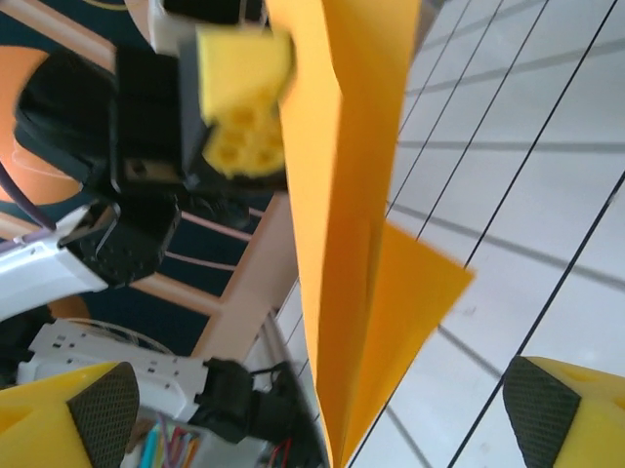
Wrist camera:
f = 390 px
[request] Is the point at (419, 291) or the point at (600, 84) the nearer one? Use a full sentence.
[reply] Measured from the camera, the closer of the point at (419, 291) and the point at (600, 84) is the point at (419, 291).
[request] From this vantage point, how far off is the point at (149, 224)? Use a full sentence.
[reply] The scene depth at the point at (149, 224) is 284mm.
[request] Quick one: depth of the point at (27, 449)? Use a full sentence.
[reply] The point at (27, 449) appears at a camera distance of 61mm.
